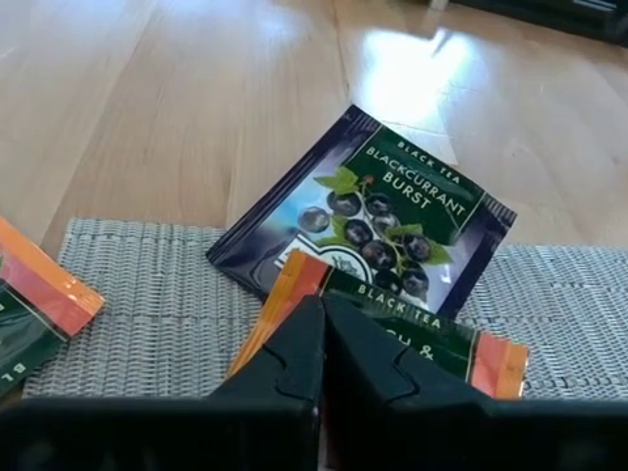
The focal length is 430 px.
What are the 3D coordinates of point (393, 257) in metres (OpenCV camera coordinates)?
(0.022, 0.006, 0.124)

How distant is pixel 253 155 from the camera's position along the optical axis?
0.473ft

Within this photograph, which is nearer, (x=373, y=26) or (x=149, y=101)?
(x=149, y=101)

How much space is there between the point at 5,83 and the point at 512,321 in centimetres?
17.7

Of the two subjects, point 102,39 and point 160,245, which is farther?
point 102,39

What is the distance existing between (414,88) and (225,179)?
11.4cm

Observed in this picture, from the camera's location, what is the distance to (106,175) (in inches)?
4.74

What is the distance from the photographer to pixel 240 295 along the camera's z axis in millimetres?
110

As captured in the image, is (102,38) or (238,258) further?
(102,38)

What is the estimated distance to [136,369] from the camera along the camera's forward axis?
90 mm

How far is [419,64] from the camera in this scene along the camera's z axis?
21.8 centimetres

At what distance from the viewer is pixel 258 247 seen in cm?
11.8

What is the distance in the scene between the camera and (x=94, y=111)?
135mm

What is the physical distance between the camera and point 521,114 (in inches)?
8.27

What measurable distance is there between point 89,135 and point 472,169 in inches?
5.50

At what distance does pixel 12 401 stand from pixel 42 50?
127 millimetres

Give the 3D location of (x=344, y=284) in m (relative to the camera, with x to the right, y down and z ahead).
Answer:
(0.008, 0.013, 0.114)

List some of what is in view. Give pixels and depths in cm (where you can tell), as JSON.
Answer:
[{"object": "glossy orange-edged sachet", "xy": [411, 343]}, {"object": "dark blackcurrant sachet", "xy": [366, 216], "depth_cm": 13.0}, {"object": "woven mat", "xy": [623, 313], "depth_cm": 14.3}]
